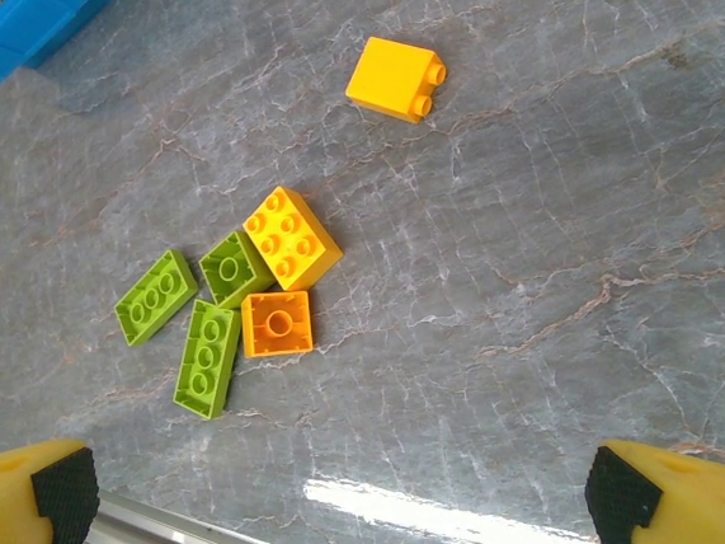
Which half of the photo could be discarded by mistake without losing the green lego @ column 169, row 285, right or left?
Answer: right
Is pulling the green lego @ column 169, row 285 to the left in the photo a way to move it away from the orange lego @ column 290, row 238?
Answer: yes
